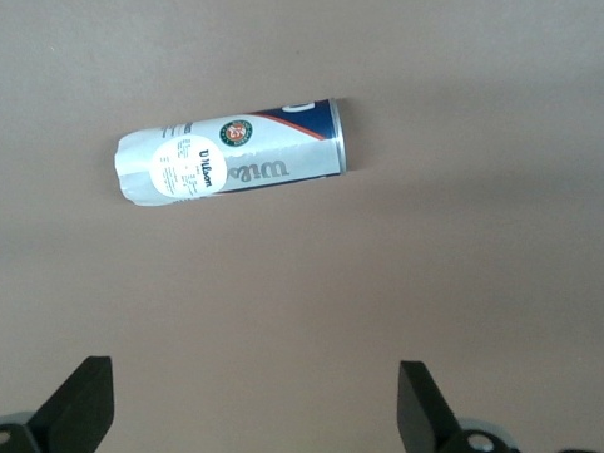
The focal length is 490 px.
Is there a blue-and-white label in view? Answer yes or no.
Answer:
Yes.
